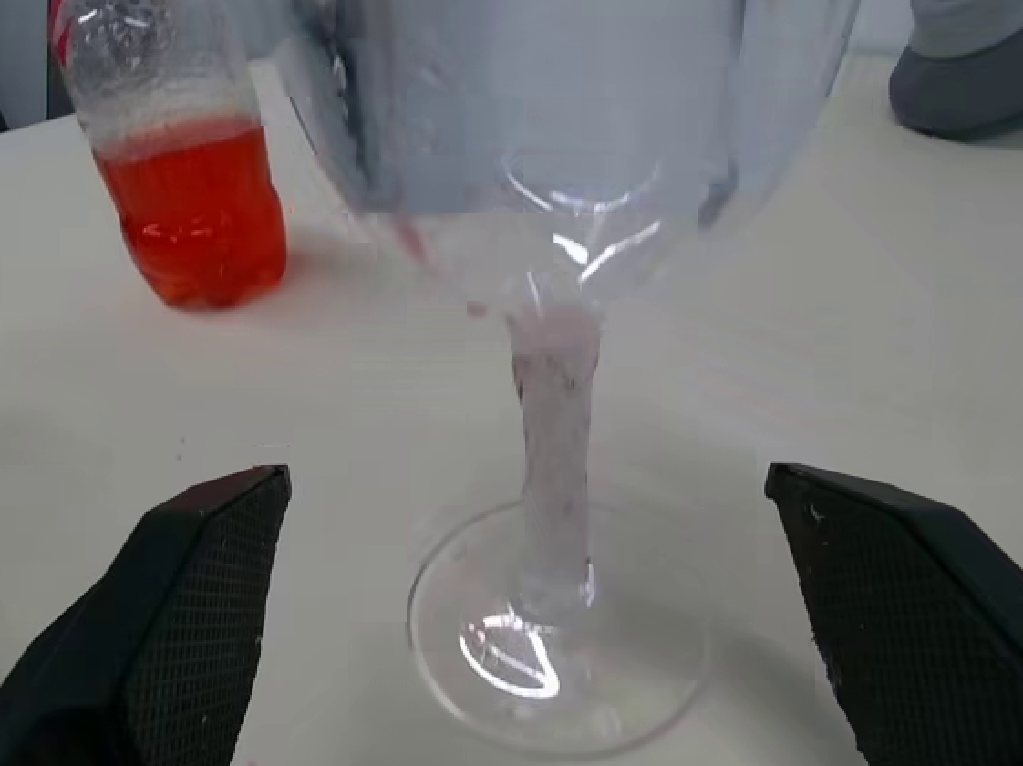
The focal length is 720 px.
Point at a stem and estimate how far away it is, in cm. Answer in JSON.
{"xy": [551, 427], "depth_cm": 12.8}
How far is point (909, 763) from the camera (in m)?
0.071
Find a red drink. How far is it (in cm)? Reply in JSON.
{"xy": [199, 208], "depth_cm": 28.6}
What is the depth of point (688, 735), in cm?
14.9
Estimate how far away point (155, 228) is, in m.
0.286
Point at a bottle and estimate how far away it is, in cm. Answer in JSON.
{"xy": [150, 61], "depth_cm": 25.6}
